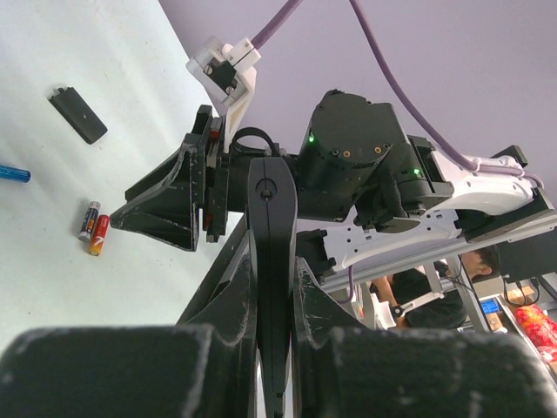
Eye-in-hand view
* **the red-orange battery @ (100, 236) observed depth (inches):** 12.8
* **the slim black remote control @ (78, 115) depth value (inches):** 14.1
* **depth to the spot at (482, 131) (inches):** 28.5
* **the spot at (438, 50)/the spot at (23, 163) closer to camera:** spot at (23, 163)
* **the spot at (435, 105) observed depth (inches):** 28.1
